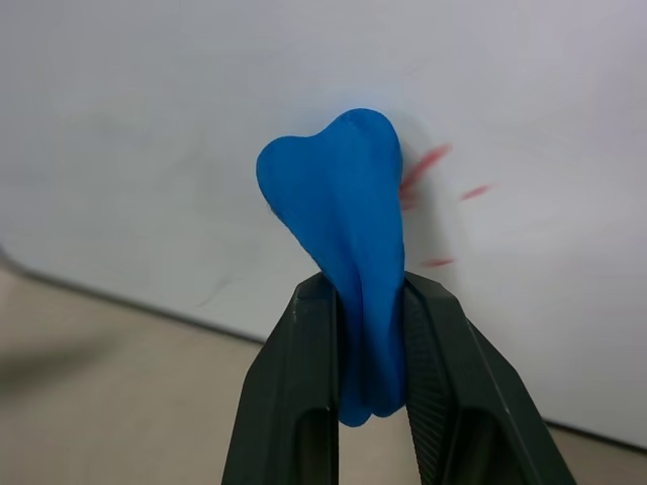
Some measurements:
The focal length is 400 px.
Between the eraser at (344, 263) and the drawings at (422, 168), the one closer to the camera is the eraser.
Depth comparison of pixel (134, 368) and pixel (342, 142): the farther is pixel (134, 368).
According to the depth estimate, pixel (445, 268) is 0.13 metres from the camera.
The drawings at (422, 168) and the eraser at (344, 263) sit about 0.04 metres from each other.
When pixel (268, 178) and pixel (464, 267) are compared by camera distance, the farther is pixel (464, 267).
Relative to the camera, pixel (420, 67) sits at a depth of 0.09 metres.
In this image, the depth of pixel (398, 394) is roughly 0.08 metres.
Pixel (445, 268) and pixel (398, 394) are 0.06 metres apart.
